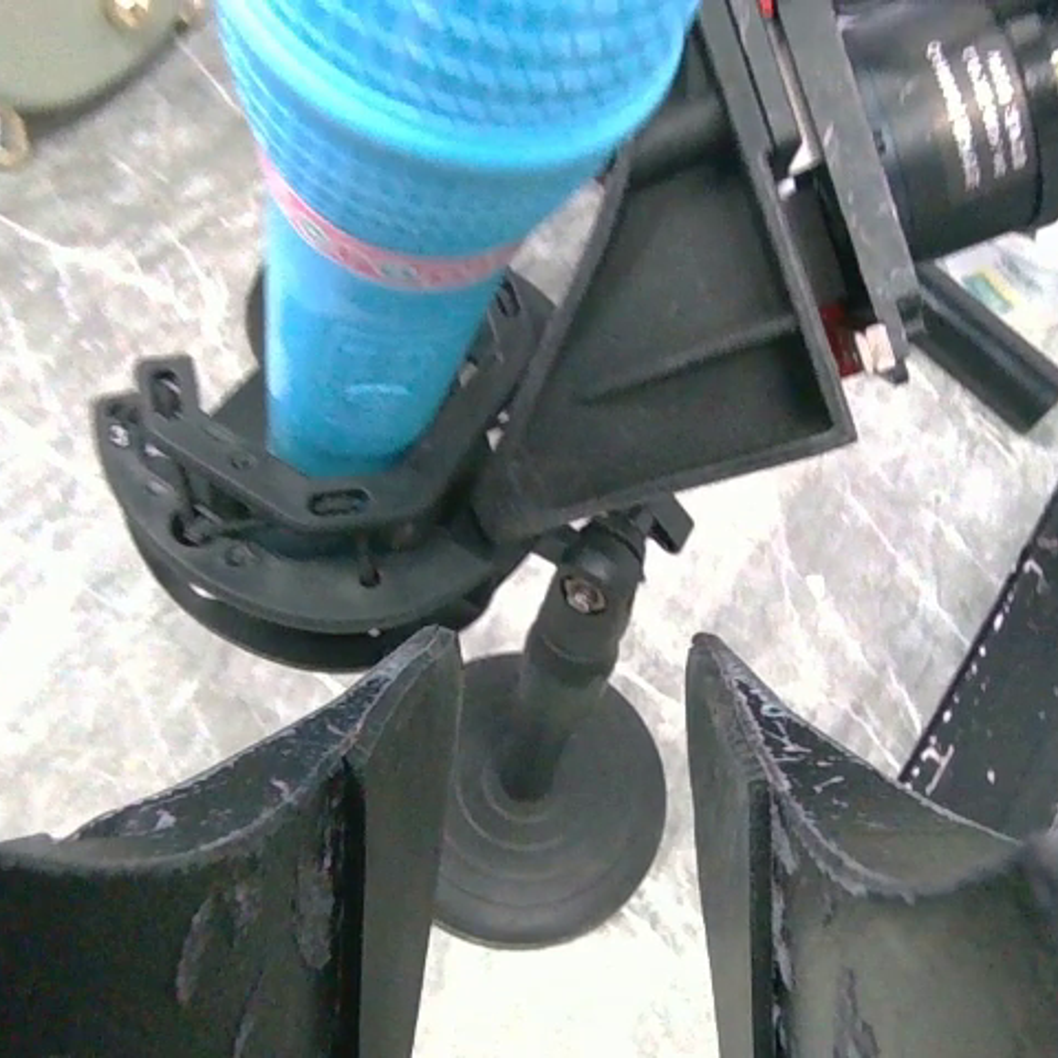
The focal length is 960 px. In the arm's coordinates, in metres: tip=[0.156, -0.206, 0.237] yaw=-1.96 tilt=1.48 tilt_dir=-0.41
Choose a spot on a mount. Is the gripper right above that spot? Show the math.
Mount: pixel (307, 497)
Where the gripper would land: (476, 931)
Offset right in the image ≈ -0.049 m
Offset up in the image ≈ 0.040 m
Image right, in the arm's axes = (cos(yaw), sin(yaw)) = (cos(-1.96), sin(-1.96)) = (-0.379, -0.925)
Image up, in the arm's axes = (-sin(yaw), cos(yaw)) = (0.925, -0.379)
Move = offset right * image right + offset up * image up = -0.049 * (-0.379, -0.925) + 0.040 * (0.925, -0.379) = (0.056, 0.030) m
Target = tip + move = (0.156, -0.206) + (0.056, 0.030) = (0.212, -0.176) m
Distance to move = sqrt(0.056^2 + 0.030^2) = 0.064 m
Lined up (within 0.02 m)? 0.064 >= 0.02, so no
